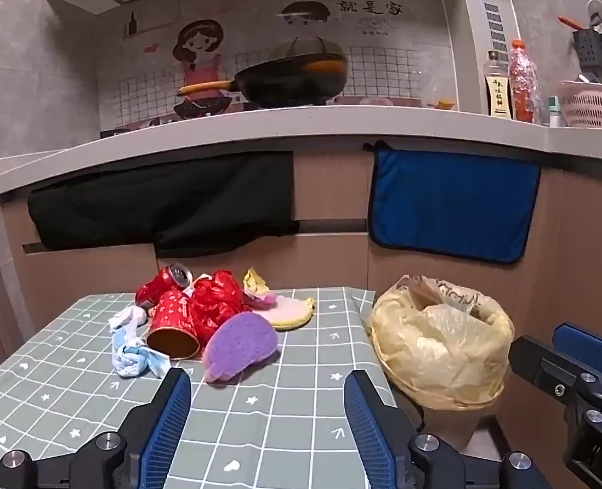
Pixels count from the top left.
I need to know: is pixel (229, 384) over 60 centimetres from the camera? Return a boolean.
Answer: False
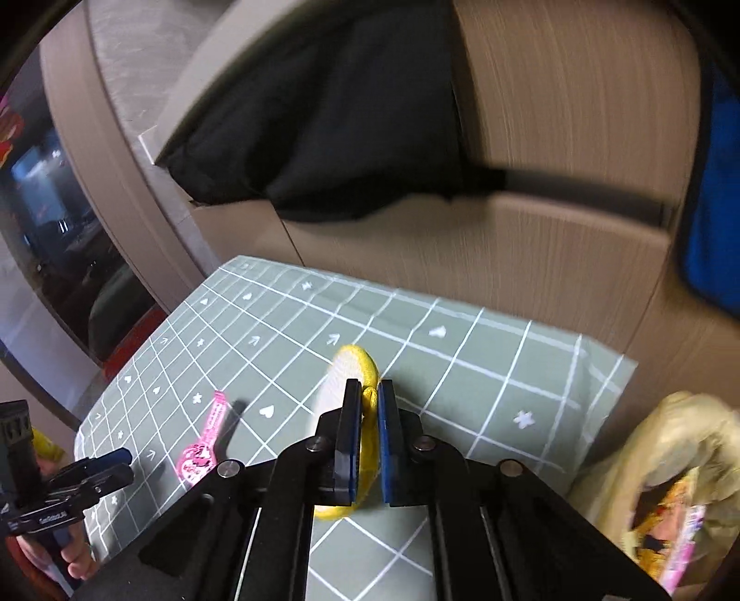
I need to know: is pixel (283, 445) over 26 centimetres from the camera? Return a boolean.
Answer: False
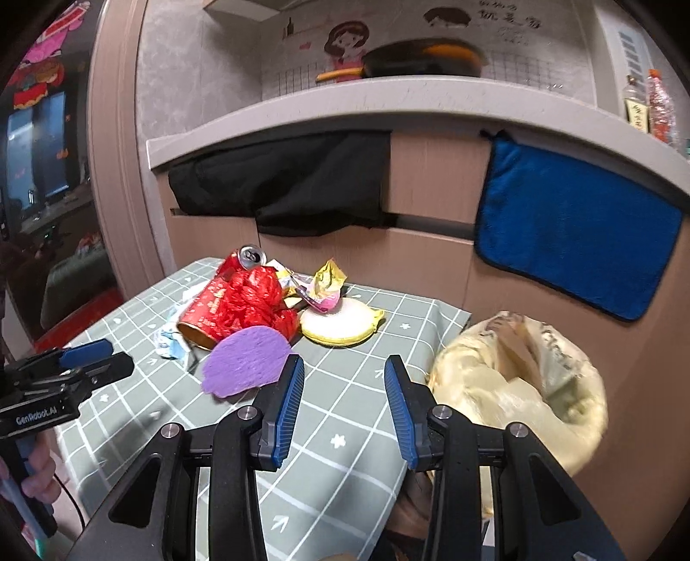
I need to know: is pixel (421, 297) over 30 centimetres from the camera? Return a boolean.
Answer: True
